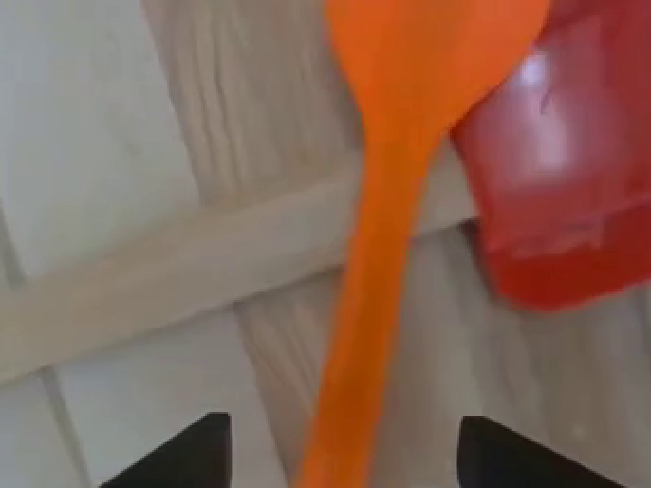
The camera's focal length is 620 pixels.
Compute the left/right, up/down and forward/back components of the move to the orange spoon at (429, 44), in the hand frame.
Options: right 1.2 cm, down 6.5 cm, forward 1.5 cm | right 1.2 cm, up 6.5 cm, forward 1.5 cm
right 1.2 cm, up 6.5 cm, forward 1.5 cm
